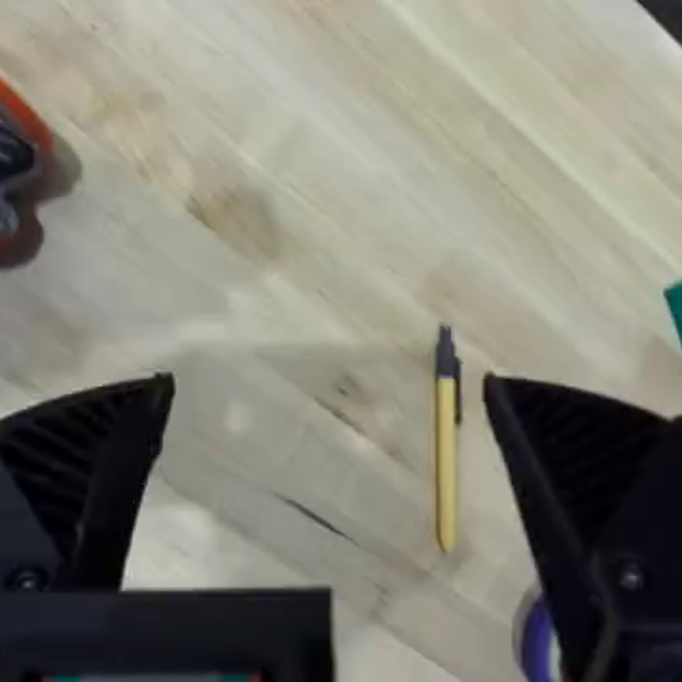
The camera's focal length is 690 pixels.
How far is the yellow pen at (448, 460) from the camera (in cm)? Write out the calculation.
Actual span: about 14.5 cm
Edges: (448, 326), (448, 552)
Span in pixels = 552 - 326 = 226 px
Distance from the camera = focal length * actual span / span in pixels = 690 * 14.5 / 226 = 44.3 cm
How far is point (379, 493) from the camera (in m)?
0.440
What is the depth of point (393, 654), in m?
0.443
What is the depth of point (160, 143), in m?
0.406
